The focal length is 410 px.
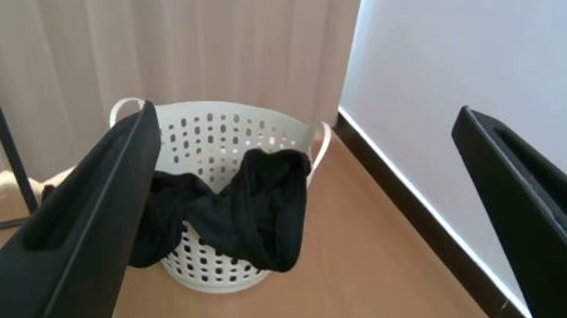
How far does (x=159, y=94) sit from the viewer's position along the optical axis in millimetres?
1158

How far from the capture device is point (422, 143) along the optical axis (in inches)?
43.82

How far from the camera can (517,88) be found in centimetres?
82.8

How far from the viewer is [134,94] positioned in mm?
1129

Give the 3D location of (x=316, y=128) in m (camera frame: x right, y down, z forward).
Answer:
(0.075, -0.069, 0.909)

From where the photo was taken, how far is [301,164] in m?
0.755

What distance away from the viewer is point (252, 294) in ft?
3.253

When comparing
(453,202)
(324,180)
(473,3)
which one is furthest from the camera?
(324,180)

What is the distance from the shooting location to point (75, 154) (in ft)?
4.021

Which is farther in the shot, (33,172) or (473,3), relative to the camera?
(33,172)

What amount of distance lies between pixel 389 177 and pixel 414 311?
1.368 ft

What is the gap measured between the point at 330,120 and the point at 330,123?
0.037 ft

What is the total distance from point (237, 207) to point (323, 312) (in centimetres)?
40.6

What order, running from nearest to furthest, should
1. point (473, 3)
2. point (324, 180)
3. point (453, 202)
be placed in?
point (473, 3), point (453, 202), point (324, 180)

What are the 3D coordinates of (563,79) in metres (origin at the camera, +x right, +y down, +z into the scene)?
(0.513, -0.146, 0.741)

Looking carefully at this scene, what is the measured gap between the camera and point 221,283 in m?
0.933

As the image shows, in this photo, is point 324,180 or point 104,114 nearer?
point 104,114

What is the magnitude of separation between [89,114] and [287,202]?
0.731 m

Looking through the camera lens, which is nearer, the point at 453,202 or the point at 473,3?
the point at 473,3

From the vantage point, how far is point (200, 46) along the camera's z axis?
112.3 centimetres

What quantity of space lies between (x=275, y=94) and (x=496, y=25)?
0.670 metres

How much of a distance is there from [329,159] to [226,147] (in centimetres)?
41.2

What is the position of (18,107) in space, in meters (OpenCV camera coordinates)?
(-0.698, -0.137, 1.053)
